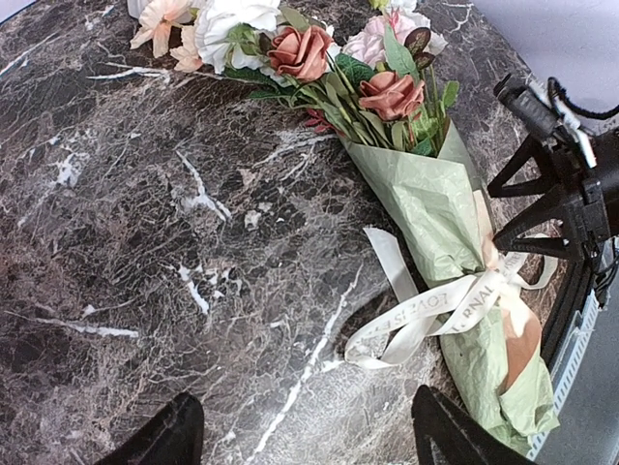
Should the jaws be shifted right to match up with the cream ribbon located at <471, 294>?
yes

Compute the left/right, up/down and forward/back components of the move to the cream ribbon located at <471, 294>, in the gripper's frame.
5.3 inches to the right, 2.2 inches down, 5.5 inches forward

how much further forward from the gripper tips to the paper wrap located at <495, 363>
4.2 inches

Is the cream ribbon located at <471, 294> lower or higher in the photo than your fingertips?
higher

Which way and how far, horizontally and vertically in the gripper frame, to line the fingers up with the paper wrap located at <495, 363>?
6.4 inches to the right, 4.3 inches down

